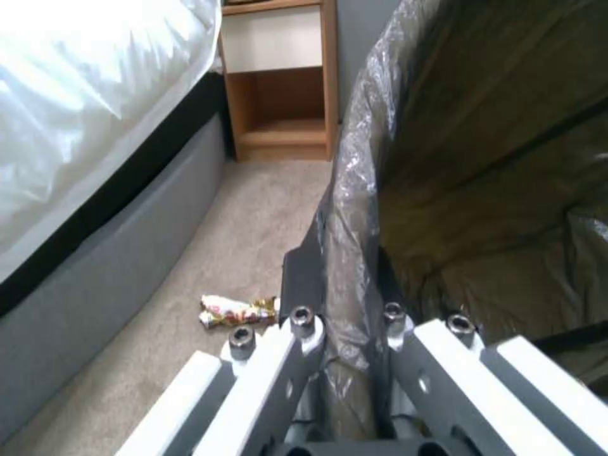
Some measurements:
Estimate how far from the lens the shiny wrapper at (237, 310) is. Report lengths in centimetres. A rough figure will do. Number only. -> 71
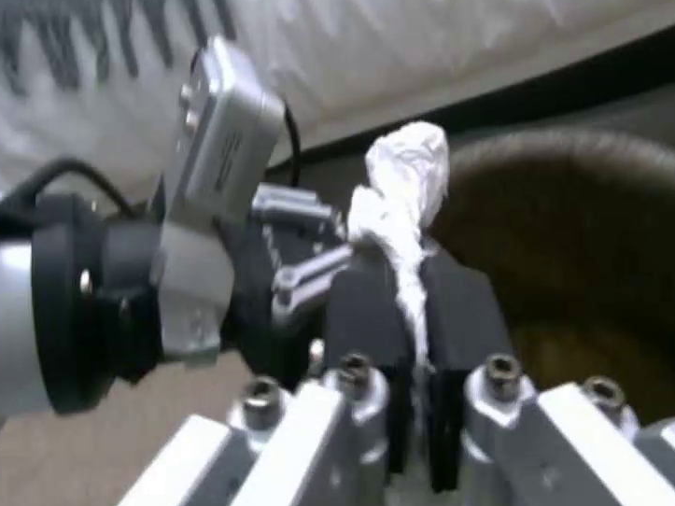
Estimate how far from the lens the spot at pixel (611, 100) is. Report lengths in centimetres. A rough figure will do. Number only. -> 97
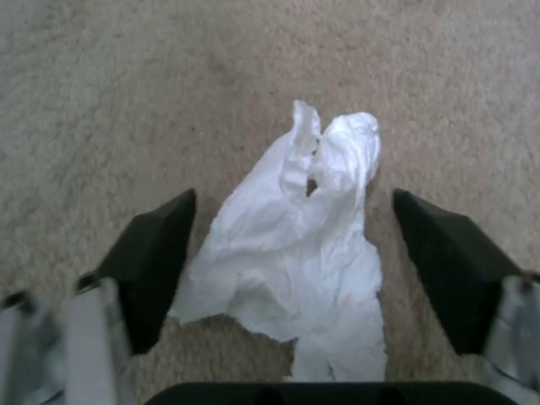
Estimate how far from the lens the white tissue at (304, 242) is. Report lengths in centimetres. A rough figure will do. Number only. -> 11
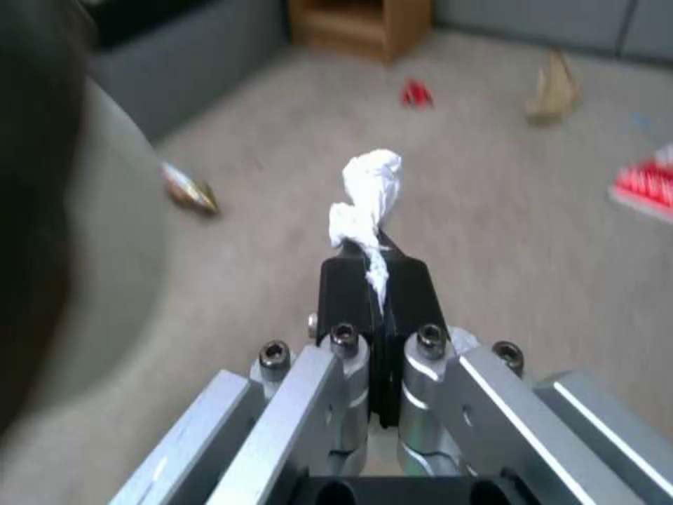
Estimate how far from the lens the spot at pixel (230, 118) is. Report lengths in centimetres. A rough figure will do. Number only. -> 98
